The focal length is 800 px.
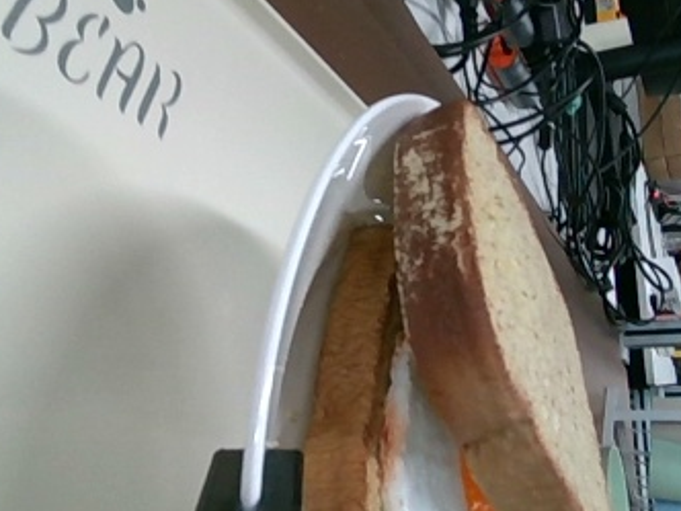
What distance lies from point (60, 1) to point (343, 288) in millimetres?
130

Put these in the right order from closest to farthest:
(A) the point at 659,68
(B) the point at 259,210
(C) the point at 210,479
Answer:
(C) the point at 210,479
(B) the point at 259,210
(A) the point at 659,68

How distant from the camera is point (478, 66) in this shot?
752 mm

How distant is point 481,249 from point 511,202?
0.052m

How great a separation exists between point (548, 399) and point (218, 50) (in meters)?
0.204

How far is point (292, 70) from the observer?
1.231 ft

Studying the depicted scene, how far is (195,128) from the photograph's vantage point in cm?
29.9

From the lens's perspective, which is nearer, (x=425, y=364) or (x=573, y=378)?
(x=425, y=364)

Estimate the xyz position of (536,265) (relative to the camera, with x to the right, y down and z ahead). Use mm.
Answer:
(53, 2, 221)

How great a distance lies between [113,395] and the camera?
247 mm

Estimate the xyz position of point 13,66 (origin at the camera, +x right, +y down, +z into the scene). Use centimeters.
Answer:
(-9.4, -5.4, 21.9)

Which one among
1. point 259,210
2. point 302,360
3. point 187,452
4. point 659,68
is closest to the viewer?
point 302,360

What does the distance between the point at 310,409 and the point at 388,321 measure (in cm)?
2.7

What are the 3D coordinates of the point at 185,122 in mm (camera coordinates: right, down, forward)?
(-58, -50, 293)

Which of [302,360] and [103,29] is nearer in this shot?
[302,360]

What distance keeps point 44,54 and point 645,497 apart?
1070 mm

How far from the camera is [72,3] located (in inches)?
9.56

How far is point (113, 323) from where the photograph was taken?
24.9 cm

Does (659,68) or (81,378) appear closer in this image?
(81,378)

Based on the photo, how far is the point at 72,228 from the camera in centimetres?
23.6

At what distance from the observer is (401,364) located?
0.602 ft

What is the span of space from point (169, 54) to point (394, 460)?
180 mm

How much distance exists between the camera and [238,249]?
12.55 inches
